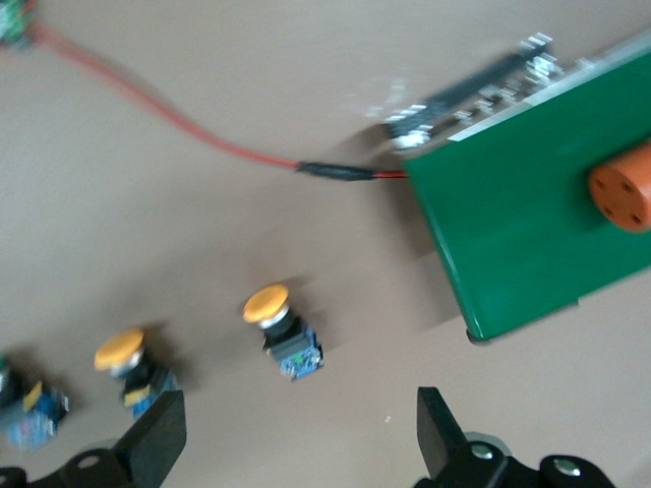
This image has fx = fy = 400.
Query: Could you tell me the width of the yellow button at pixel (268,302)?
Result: 1.5 inches.
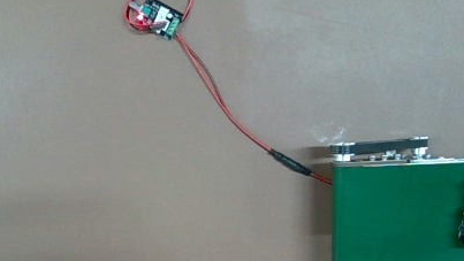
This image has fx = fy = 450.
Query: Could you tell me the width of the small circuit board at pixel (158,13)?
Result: 1.3 inches.
